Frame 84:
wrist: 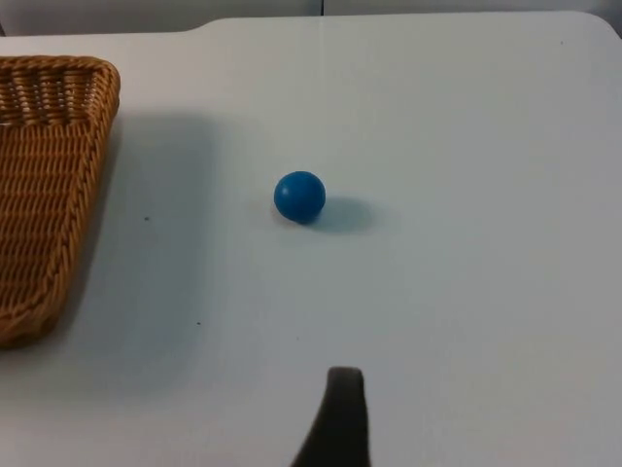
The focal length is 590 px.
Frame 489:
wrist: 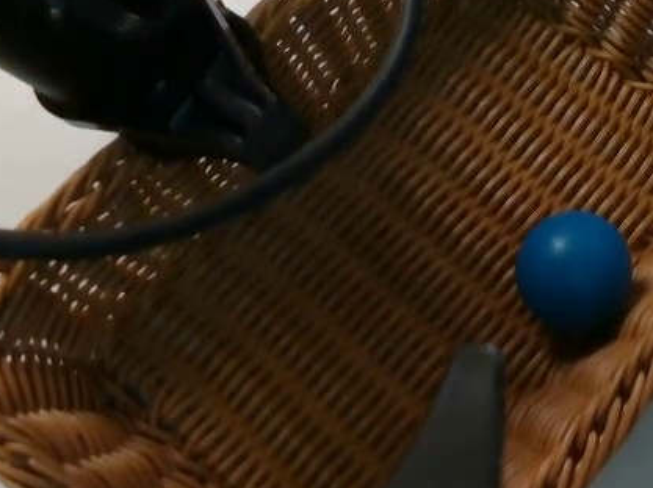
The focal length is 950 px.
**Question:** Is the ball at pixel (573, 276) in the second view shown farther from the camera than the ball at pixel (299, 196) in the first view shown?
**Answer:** Nope.

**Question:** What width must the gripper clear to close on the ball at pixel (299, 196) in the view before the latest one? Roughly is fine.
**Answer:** 43 millimetres.

